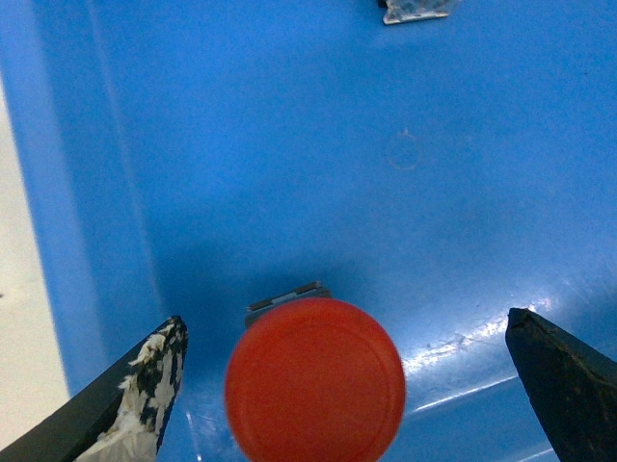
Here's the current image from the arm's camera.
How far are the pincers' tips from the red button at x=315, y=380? Approx. 1.0 inches.
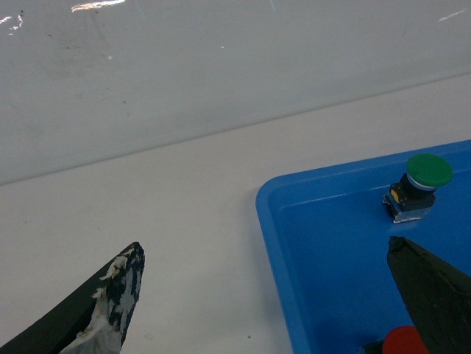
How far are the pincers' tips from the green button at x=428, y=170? Approx. 9.1 inches.
